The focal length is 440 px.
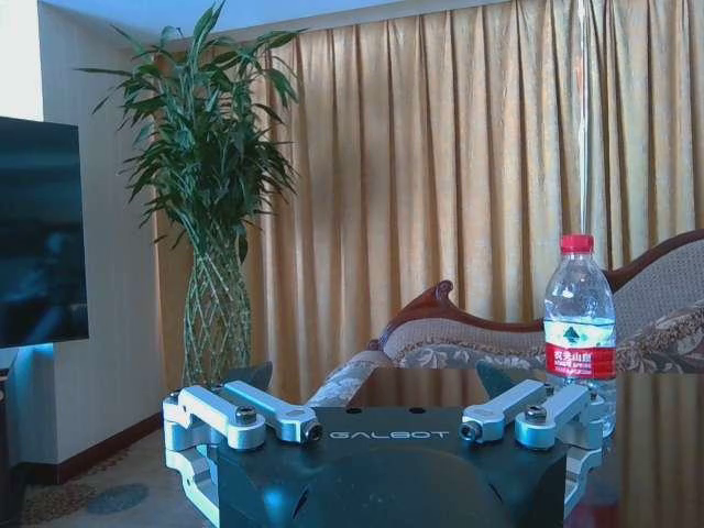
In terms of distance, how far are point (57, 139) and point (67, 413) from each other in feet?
4.168

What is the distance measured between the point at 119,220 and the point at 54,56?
83.6 centimetres

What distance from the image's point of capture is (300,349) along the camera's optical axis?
8.268 ft

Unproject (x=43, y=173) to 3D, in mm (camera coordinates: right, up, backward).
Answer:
(-1295, 401, -1796)

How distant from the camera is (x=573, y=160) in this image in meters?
2.212

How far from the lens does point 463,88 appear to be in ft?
7.658

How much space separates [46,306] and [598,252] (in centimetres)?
253.5

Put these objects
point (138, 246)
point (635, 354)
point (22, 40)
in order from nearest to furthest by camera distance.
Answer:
point (635, 354), point (22, 40), point (138, 246)

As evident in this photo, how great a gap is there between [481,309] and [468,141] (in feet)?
2.970

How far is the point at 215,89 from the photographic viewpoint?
1967 mm

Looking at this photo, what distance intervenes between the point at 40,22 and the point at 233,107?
0.988 metres

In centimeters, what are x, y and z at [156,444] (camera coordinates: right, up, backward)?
(-104.6, -93.5, -229.0)

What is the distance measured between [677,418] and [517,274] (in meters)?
1.885

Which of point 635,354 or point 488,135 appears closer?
point 635,354

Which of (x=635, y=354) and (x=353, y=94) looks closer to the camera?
(x=635, y=354)

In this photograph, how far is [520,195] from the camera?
7.465 feet

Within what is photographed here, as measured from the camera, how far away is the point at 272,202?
8.440 ft

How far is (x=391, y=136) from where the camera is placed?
7.955 ft

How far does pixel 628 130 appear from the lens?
2181 millimetres

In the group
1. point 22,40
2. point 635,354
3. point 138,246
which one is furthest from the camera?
point 138,246

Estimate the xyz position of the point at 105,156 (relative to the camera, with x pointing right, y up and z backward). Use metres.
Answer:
(-1.345, 0.609, -2.333)

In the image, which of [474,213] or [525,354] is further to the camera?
[474,213]

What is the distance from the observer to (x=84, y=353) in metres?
2.170
